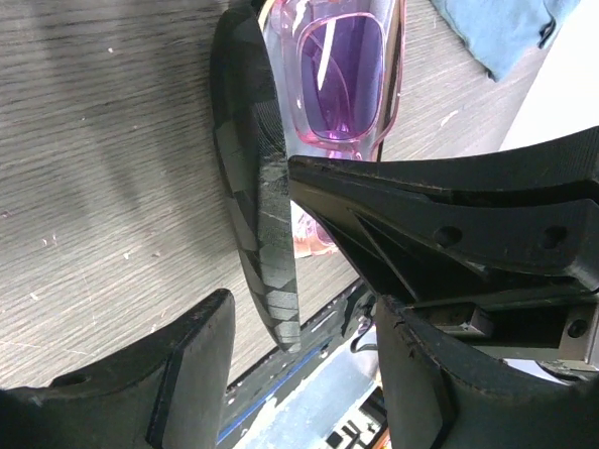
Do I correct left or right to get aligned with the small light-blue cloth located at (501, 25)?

Right

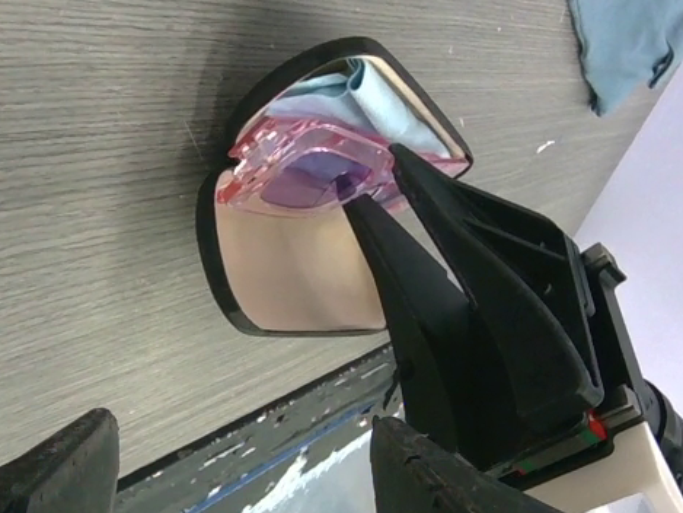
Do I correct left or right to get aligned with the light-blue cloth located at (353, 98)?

Right

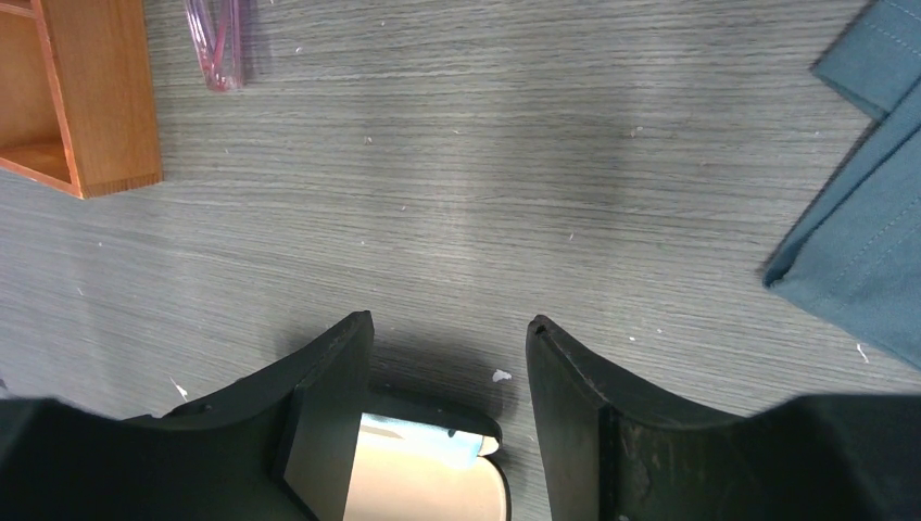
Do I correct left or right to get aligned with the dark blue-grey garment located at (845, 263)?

Right

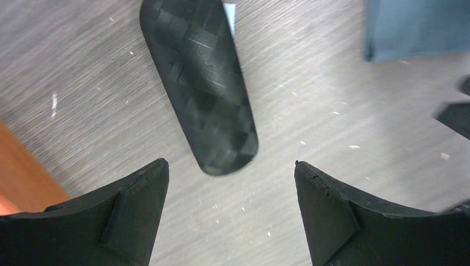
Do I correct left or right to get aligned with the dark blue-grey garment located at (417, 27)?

Right

